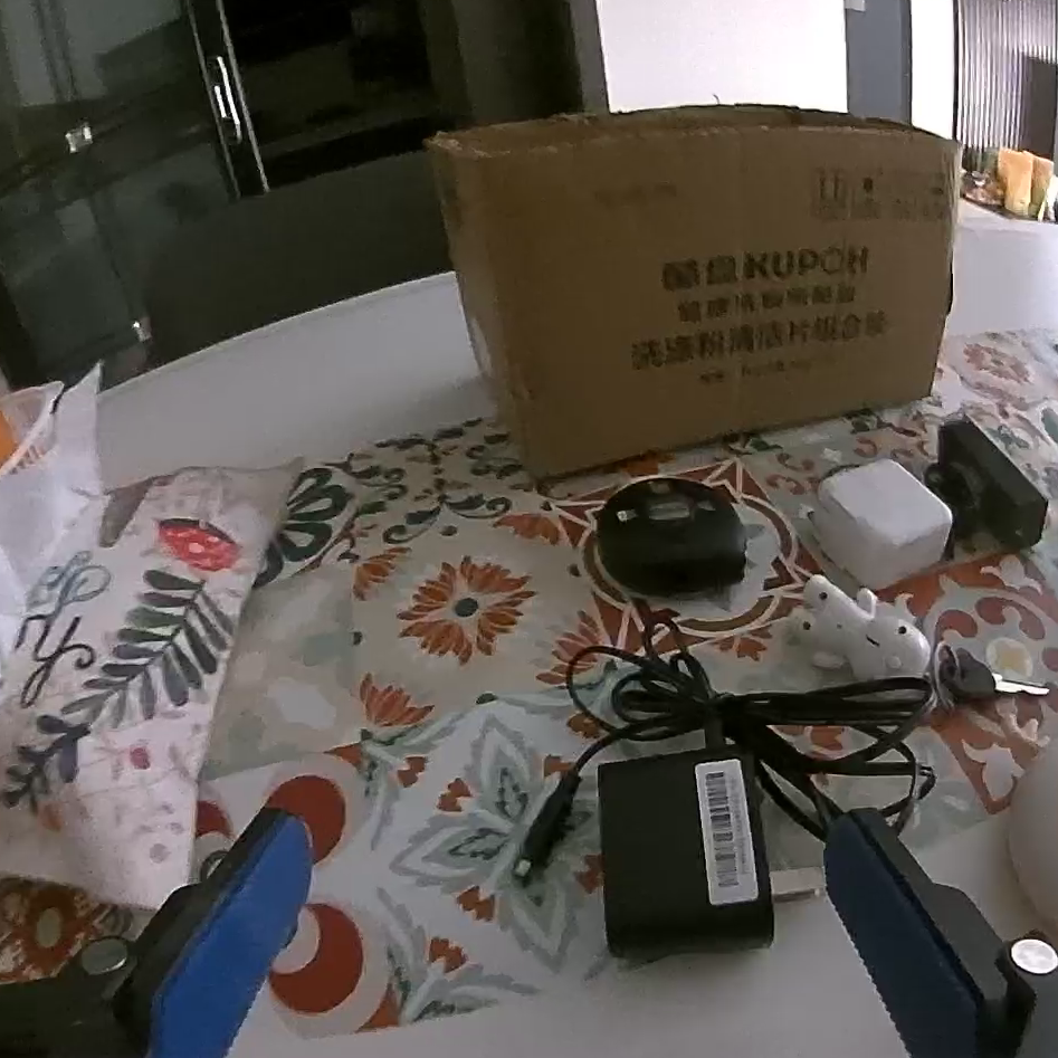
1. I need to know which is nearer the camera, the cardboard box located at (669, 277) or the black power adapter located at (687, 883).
black power adapter
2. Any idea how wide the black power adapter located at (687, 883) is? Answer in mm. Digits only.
40
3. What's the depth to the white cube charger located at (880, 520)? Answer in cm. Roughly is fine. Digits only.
23
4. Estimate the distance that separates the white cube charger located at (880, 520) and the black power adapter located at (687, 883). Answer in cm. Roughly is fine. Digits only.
15
